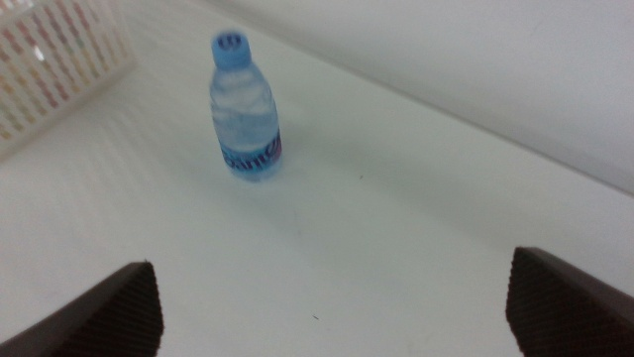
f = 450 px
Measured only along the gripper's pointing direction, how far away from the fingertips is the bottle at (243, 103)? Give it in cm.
Roughly 31.3 centimeters ahead of the tips.
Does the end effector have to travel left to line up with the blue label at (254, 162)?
yes
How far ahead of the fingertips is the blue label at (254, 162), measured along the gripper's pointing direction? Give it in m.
That'd be 0.352 meters.
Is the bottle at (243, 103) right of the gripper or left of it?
Confirmed: left.
